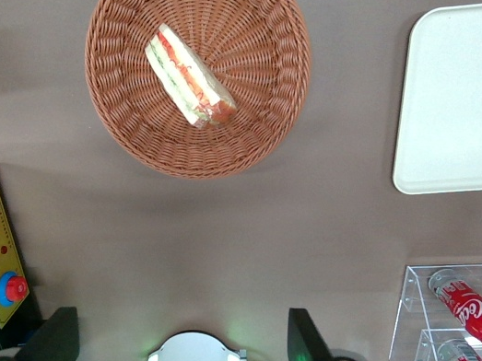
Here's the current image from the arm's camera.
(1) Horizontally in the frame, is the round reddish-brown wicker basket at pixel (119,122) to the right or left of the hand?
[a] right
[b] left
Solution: [b]
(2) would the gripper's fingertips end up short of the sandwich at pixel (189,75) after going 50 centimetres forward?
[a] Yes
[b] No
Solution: [b]
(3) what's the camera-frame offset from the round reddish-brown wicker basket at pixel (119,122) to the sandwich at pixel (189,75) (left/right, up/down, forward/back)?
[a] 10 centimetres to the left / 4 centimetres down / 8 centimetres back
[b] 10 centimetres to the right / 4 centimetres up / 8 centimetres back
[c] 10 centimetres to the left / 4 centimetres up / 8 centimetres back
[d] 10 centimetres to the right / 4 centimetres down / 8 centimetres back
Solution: [b]
